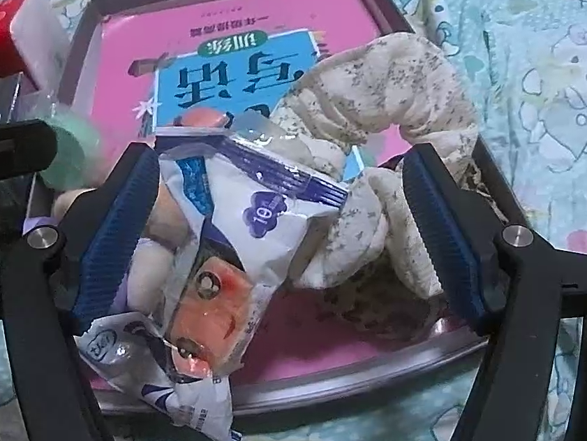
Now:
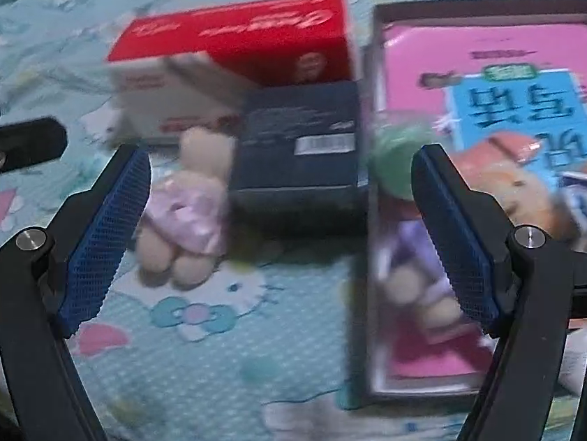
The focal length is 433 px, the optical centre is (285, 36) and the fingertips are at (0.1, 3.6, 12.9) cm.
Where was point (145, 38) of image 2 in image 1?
out of view
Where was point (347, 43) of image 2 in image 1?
[13, 37]
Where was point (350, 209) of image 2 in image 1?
[15, 204]
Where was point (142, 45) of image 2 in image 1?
out of view
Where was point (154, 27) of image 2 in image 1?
out of view
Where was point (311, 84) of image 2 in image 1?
out of view
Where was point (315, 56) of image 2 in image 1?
out of view
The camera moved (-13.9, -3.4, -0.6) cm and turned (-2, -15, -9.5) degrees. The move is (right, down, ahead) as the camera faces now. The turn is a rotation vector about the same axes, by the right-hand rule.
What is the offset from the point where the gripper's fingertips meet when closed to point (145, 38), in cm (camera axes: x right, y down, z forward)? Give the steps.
In image 1: out of view, so can't triangulate
Depth by eye ≈ 30.8 cm
Right of the camera ≈ -10.3 cm
Down from the camera ≈ 0.2 cm
Offset = (right, down, depth) − fingertips = (-10.3, 0.2, 30.8) − (0.1, 3.6, 12.9) = (-10.4, -3.4, 17.9) cm
If I closed now, would that point be between the fingertips? no
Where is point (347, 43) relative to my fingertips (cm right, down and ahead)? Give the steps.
In image 1: (13, 37)
Lens distortion: too large to triangulate
Depth by eye ≈ 26.5 cm
Right of the camera = (x − centre x) × depth ÷ focal length = (347 − 285) × 26.5 ÷ 433 = 3.8 cm
Down from the camera = (y − centre y) × depth ÷ focal length = (43 − 36) × 26.5 ÷ 433 = 0.4 cm
Offset = (right, down, depth) − fingertips = (3.8, 0.4, 26.5) − (0.1, 3.6, 12.9) = (3.7, -3.2, 13.6) cm
If I closed now, would that point be between the fingertips? no
